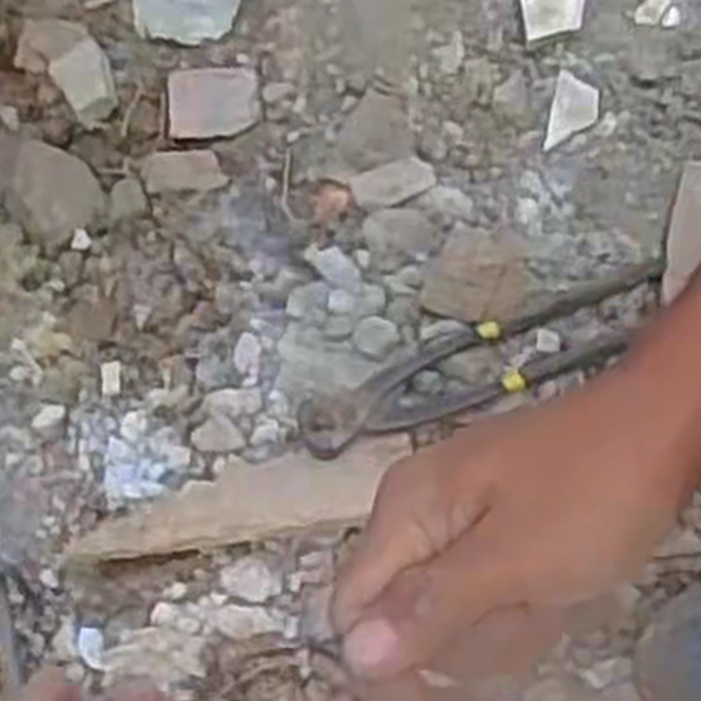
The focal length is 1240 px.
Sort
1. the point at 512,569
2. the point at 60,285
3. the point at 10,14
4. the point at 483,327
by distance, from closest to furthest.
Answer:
the point at 512,569 < the point at 483,327 < the point at 60,285 < the point at 10,14

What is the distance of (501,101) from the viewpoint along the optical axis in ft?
2.58

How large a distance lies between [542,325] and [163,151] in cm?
27.4

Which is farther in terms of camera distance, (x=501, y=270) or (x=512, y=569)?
(x=501, y=270)

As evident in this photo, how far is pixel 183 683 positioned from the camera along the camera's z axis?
636 millimetres

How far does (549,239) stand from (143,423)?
0.26 metres

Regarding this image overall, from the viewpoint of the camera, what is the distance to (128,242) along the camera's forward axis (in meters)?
0.78

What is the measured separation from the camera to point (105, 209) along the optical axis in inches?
30.94

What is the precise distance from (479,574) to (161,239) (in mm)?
491

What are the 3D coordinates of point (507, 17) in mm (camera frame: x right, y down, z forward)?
(102, -216, 811)

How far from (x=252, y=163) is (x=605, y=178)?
0.22 meters

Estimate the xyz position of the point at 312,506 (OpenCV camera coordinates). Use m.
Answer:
(-0.020, 0.082, 0.648)

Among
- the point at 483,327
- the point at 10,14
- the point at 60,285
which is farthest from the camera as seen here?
the point at 10,14

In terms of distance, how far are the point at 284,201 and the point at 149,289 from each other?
100mm

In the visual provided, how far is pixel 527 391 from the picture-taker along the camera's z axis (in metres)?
0.67

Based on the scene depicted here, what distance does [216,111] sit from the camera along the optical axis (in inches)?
32.08

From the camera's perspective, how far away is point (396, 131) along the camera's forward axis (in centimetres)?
78.2

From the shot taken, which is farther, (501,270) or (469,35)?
(469,35)

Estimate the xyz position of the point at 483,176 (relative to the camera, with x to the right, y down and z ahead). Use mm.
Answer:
(82, -107, 767)

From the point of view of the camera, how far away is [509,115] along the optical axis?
0.79 m

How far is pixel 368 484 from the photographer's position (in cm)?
65.3

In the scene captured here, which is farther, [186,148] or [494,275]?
[186,148]

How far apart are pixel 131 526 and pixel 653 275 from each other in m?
0.32
